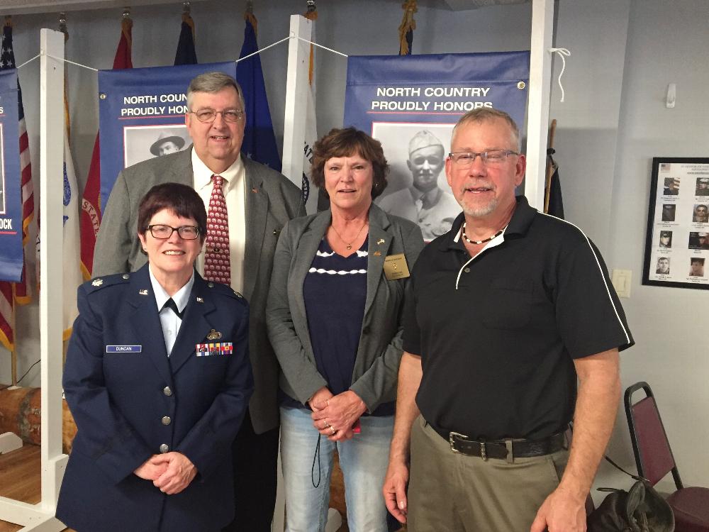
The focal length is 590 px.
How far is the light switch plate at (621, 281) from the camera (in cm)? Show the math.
Opposite edges: (621, 269), (621, 298)
Real size ≈ 13.7 cm
Size in the image = 298 − 269 = 29 px
Depth = focal length × real size ÷ size in the image = 590 × 13.7 ÷ 29 = 278.7 cm
